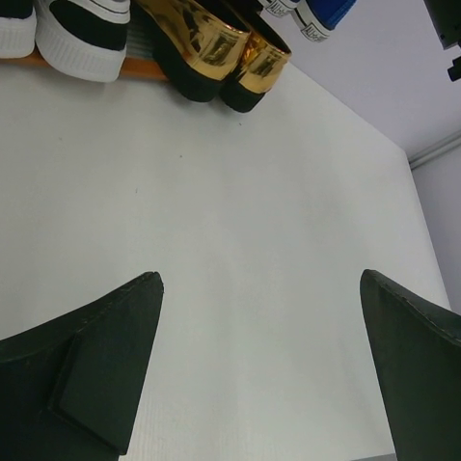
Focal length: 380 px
1. Is the gripper's horizontal pixel coordinate smaller or larger than the ribbed sole at (80, 60)'s, when x is measured from the left edge of the camera image?
A: larger
B: smaller
A
2. Reading this photo right to left, which comes first, the blue sneaker at (317, 18) or the ribbed sole at (80, 60)?
A: the ribbed sole
B: the blue sneaker
B
